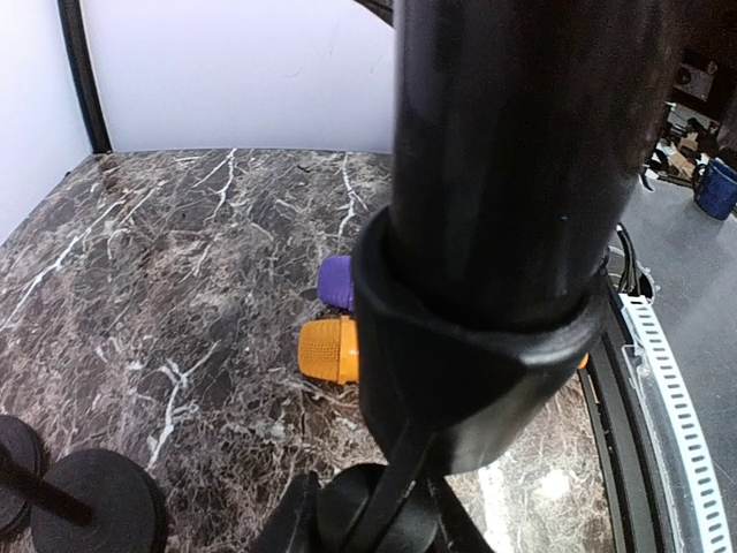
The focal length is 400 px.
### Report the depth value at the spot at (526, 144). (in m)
Looks like 0.042 m.

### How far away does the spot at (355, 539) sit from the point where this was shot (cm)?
Close to 6.3 cm.

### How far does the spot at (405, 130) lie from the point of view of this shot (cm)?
Somewhere near 5.2 cm.

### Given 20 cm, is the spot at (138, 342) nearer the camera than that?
No.

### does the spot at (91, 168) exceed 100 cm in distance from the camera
No.

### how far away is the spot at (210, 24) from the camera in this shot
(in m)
0.497 m.

